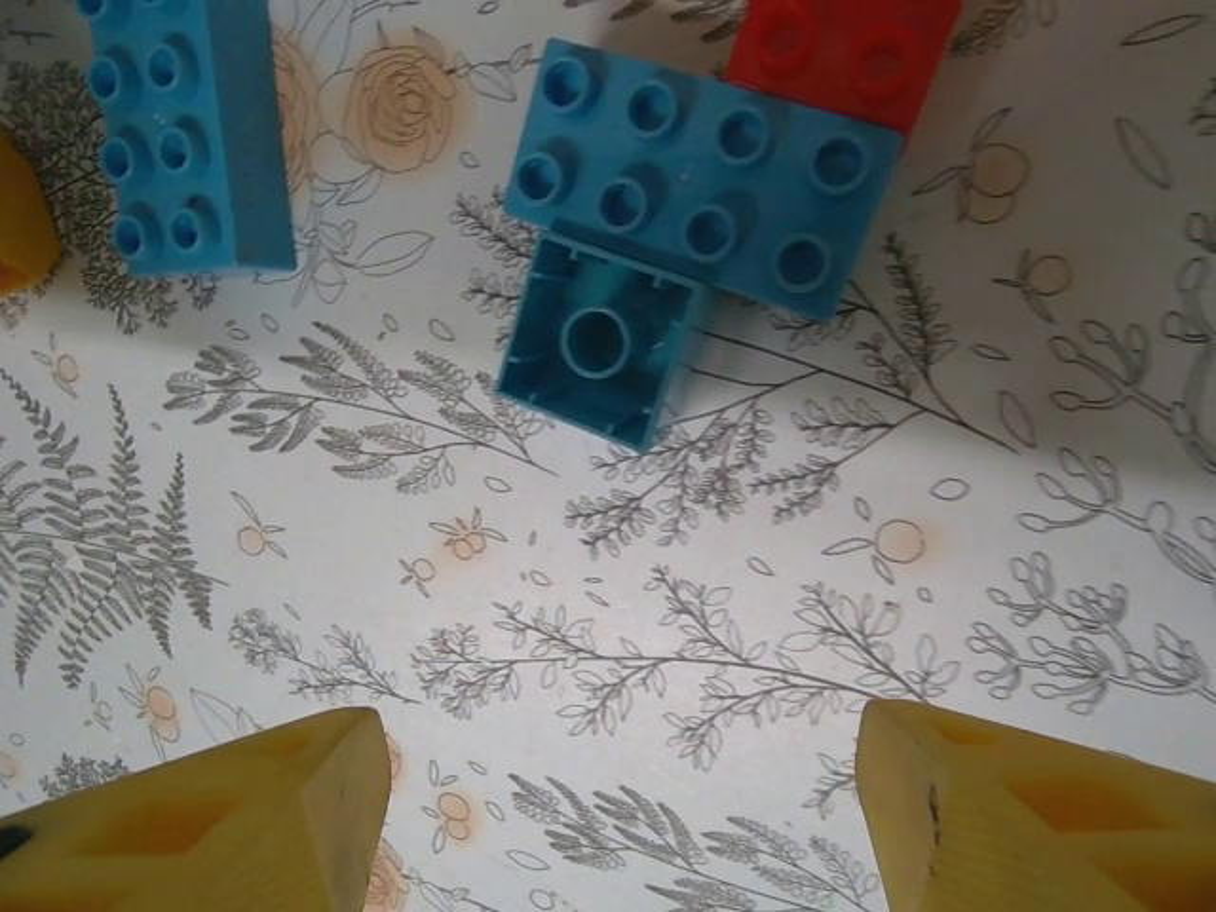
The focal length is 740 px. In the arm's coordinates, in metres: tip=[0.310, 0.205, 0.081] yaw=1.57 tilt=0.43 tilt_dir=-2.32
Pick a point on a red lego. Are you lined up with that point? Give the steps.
Red lego: at (855, 57)
Spot straight below the gripper: (722, 577)
Gap right in the picture ≈ 0.025 m
Gap up in the picture ≈ 0.092 m
Picture right, in the arm's axes = (cos(yaw), sin(yaw)) = (cos(1.57), sin(1.57)) = (0.001, 1.000)
Picture up, in the arm's axes = (-sin(yaw), cos(yaw)) = (-1.000, 0.001)
Move = gap right × picture right + gap up × picture up = 0.025 × (0.001, 1.000) + 0.092 × (-1.000, 0.001) = (-0.092, 0.025) m
Target = tip + move = (0.310, 0.205) + (-0.092, 0.025) = (0.218, 0.230) m
Distance to move = √((-0.092)² + 0.025²) = 0.095 m
Lined up (within 0.02 m)? 0.095 ≥ 0.02, so no
